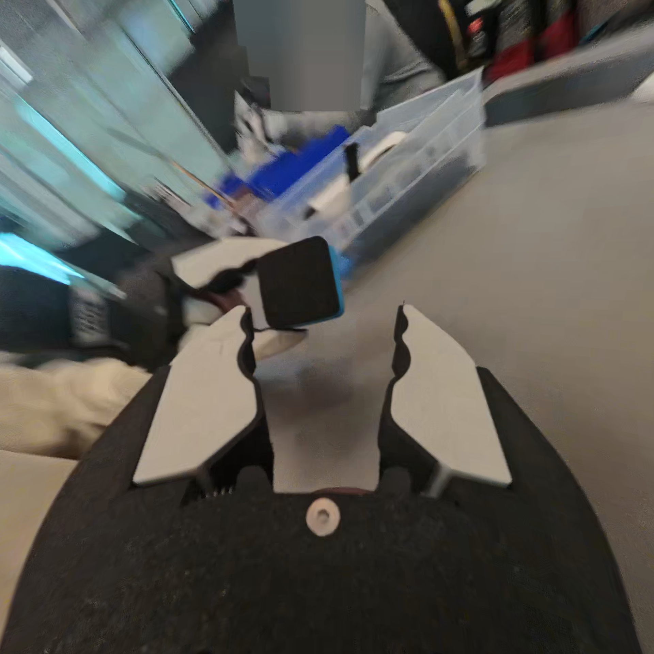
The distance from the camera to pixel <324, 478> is 208 mm.
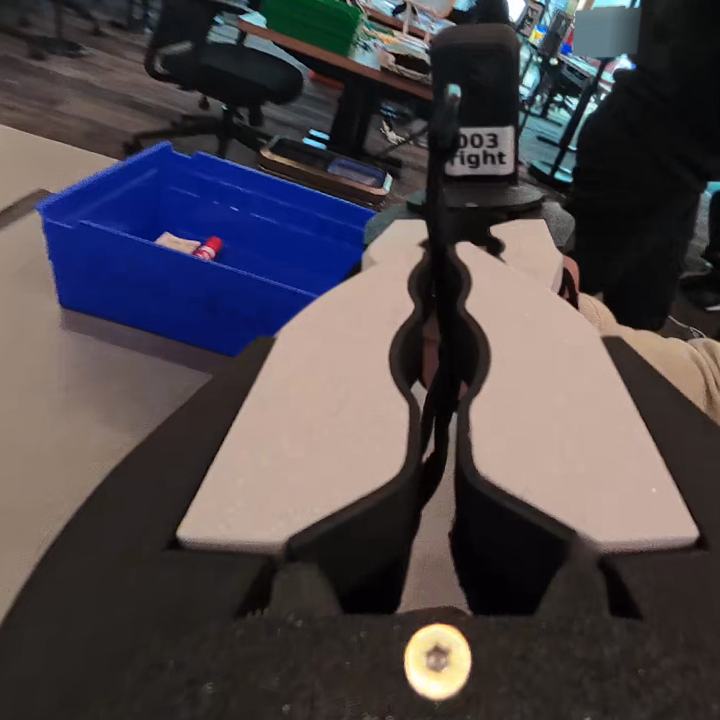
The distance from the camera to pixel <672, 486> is 66 mm.
